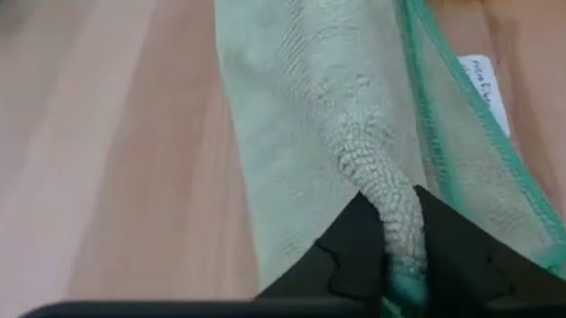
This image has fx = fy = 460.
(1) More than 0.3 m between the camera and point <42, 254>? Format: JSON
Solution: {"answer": false}
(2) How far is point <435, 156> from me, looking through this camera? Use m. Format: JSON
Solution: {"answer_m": 0.173}
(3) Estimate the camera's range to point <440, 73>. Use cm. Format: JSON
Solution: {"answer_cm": 19.2}
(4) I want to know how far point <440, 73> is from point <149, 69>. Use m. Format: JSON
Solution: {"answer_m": 0.156}
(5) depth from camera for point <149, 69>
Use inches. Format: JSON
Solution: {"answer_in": 10.1}
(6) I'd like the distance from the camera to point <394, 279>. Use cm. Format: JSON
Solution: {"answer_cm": 8.2}
